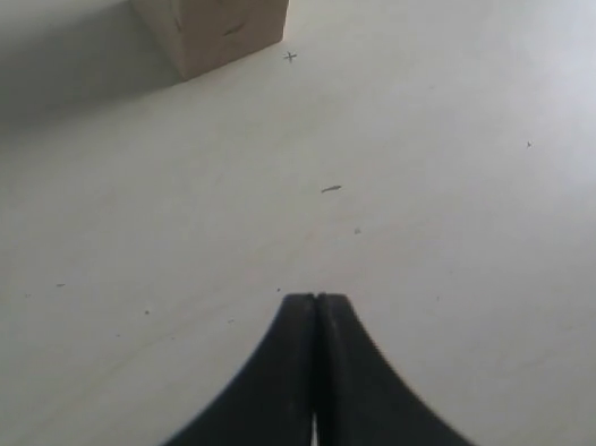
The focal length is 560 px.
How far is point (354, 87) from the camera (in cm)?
39.1
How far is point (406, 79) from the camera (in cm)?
40.1
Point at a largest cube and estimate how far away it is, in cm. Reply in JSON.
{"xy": [215, 17], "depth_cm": 33.3}
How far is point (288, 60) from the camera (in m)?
0.392
